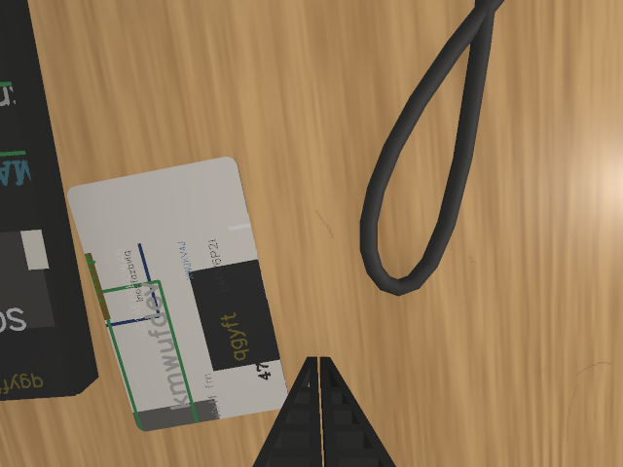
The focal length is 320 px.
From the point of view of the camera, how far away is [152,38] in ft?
0.307

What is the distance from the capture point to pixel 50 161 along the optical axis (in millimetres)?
96

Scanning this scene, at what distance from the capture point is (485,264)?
0.340ft

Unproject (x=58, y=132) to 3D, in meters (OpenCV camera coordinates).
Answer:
(-0.077, -0.031, 0.098)

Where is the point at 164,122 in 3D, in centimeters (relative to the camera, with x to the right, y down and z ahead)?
(-4.4, -3.4, 9.7)

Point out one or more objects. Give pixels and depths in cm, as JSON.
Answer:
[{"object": "card", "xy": [181, 293], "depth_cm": 10.5}]

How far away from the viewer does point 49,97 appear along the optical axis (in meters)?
0.096

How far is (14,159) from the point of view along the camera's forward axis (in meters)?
0.089

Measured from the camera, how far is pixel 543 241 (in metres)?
0.102

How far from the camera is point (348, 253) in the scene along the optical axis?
0.103m

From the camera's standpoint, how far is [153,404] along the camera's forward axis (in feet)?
0.363
